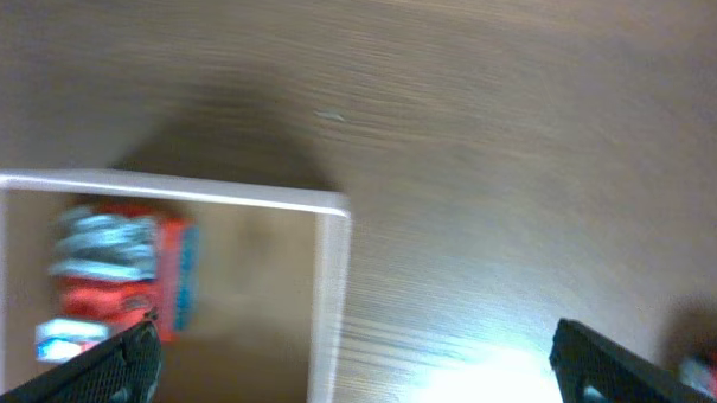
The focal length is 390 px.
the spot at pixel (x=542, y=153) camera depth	28.8 cm.
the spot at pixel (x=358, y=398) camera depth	30.7 cm.
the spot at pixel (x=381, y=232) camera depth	29.3 cm.
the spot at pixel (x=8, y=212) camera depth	20.8 cm.
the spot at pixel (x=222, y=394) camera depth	30.4 cm.
